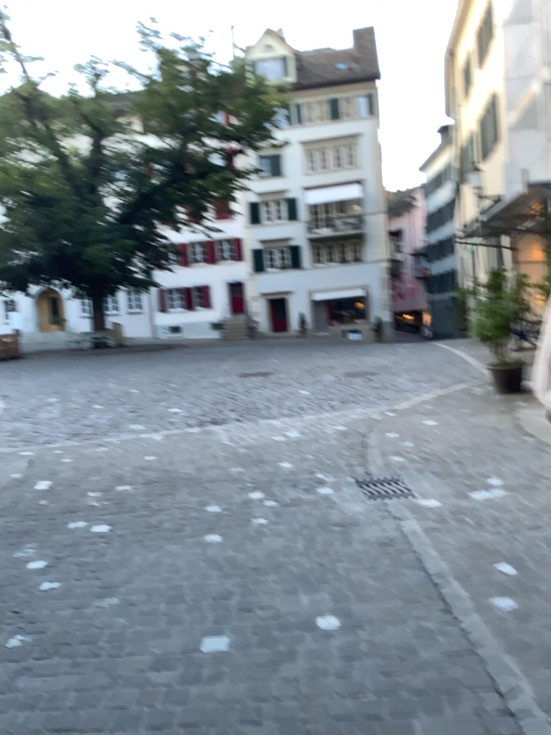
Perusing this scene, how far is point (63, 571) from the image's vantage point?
3270 mm

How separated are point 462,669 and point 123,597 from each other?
1585 mm

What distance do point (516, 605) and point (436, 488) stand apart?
1653 millimetres

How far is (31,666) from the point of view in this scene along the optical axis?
236 cm

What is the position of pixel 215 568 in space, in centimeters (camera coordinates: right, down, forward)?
(-31, 110, 320)

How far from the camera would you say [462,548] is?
3293 mm

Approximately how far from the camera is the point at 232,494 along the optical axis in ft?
14.8

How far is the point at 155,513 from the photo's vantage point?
163 inches

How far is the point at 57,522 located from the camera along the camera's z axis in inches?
161

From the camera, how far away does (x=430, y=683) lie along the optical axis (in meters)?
2.12

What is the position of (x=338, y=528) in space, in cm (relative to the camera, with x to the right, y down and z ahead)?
(39, 103, 371)

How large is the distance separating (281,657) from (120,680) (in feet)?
1.98

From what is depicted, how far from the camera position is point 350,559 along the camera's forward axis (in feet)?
10.6

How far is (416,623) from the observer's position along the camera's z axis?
2.55 m

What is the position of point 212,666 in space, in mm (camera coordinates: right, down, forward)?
(-235, 1164, 2303)
